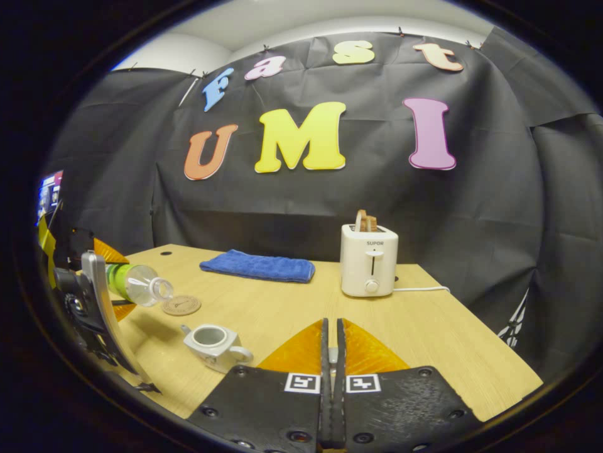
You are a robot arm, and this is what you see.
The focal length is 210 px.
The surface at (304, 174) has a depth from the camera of 26.5 inches.
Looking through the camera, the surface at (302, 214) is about 26.9 inches away.
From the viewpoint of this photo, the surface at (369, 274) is 15.8 inches away.
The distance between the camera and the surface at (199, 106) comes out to 33.7 inches.
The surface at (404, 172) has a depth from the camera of 21.1 inches.
